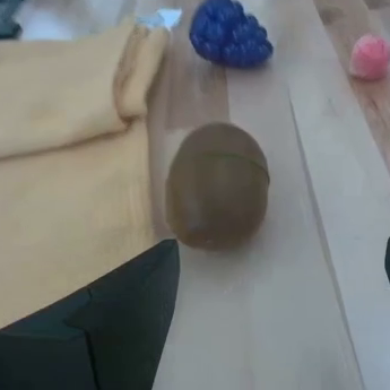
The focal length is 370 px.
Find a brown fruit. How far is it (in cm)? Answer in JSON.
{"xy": [216, 184], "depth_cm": 16.5}
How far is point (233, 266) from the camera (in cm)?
18.5
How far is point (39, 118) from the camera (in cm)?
25.3
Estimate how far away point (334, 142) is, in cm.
22.9
